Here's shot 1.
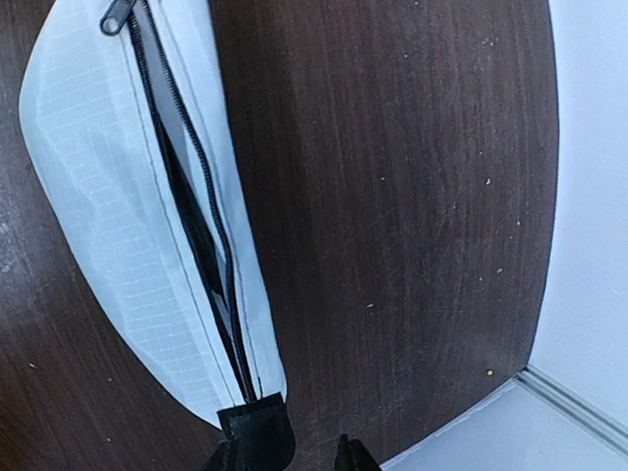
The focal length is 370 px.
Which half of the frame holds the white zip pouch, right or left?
Left
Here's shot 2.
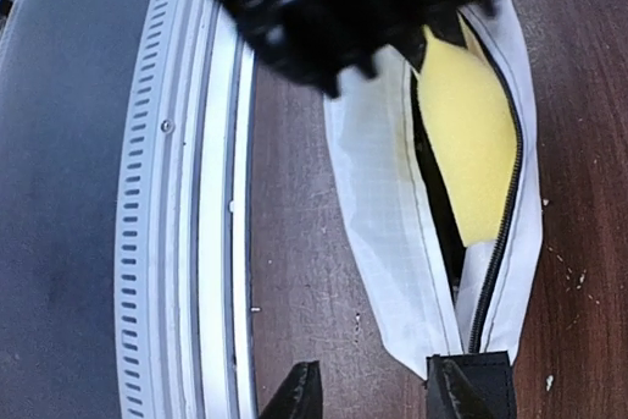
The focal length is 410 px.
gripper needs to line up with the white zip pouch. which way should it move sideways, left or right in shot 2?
Right
